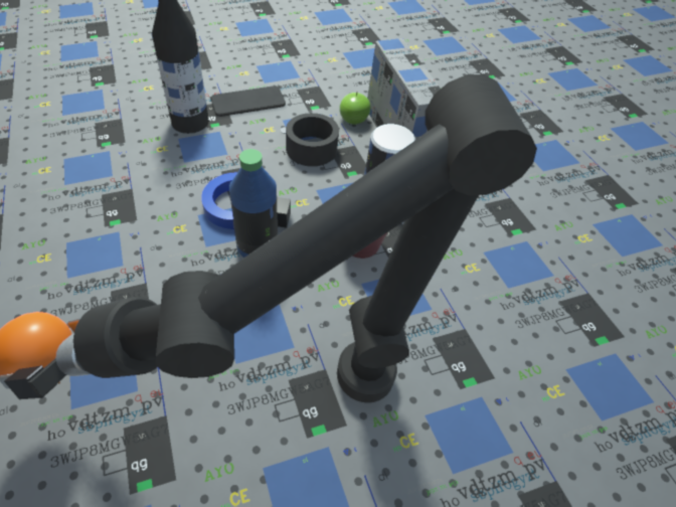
Input: Pixel [103, 393] from the bottle located at [252, 203], distance? Give it in centimeters.
Output: 31.7 cm
Input: I'd like to know which is nearer the camera: the bottle located at [252, 203] or the phone located at [247, 101].
Output: the bottle
Input: Quick one: depth of pixel [44, 327]? Give it in centimeters.
Output: 48.0 cm
Input: i need the depth for pixel [103, 393]
Give it in centimeters.
Output: 60.5 cm
